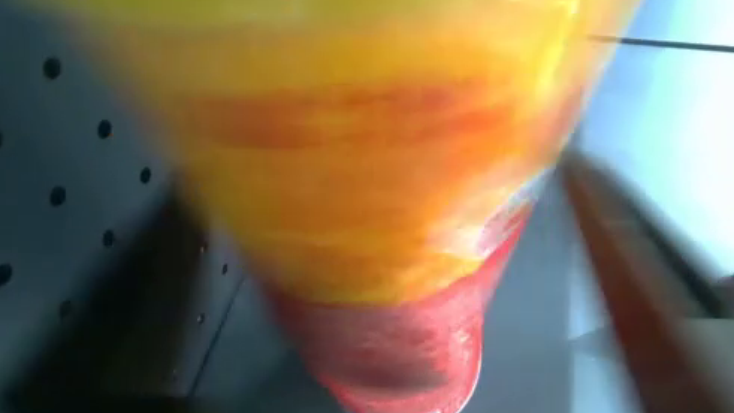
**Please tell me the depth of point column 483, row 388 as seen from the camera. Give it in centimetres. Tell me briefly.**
The range from the camera to point column 483, row 388 is 20.3 cm.

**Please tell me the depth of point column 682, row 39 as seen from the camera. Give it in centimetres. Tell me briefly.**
The range from the camera to point column 682, row 39 is 30.7 cm.

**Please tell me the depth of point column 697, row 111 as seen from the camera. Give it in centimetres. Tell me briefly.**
The range from the camera to point column 697, row 111 is 27.5 cm.

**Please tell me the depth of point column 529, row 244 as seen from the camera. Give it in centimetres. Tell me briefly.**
The range from the camera to point column 529, row 244 is 24.2 cm.

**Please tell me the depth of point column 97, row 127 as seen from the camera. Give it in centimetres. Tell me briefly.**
The range from the camera to point column 97, row 127 is 14.1 cm.

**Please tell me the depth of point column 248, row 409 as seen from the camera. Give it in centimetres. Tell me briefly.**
The range from the camera to point column 248, row 409 is 20.5 cm.

